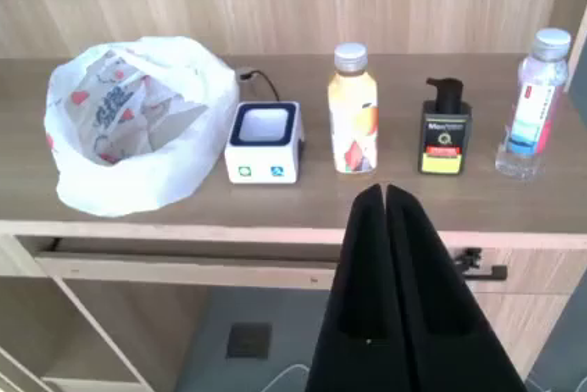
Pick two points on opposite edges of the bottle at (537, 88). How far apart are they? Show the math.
True span ≈ 19.4 cm
Edge pixels: (510, 175), (556, 30)
Span in pixels = sqrt((556 - 510)^2 + (175 - 30)^2) = 152 px
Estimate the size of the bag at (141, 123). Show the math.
True span ≈ 25.5 cm
Edge pixels: (47, 142), (235, 106)
Span in pixels = sqrt((235 - 47)^2 + (142 - 106)^2) = 191 px
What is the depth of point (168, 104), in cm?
77.9
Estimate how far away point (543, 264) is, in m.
0.622
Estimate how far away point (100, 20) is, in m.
0.893
